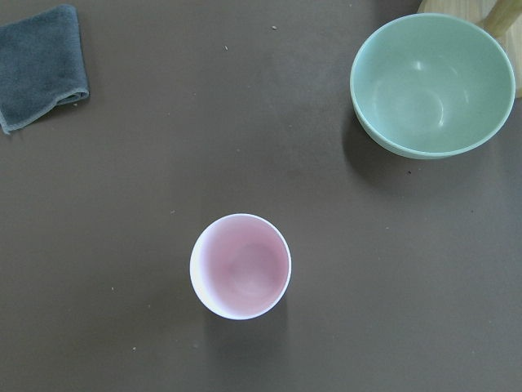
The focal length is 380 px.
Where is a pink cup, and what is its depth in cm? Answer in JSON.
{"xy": [241, 265], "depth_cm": 35.7}
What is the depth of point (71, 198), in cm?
39.7
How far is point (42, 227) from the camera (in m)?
0.39
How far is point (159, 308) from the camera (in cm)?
36.0
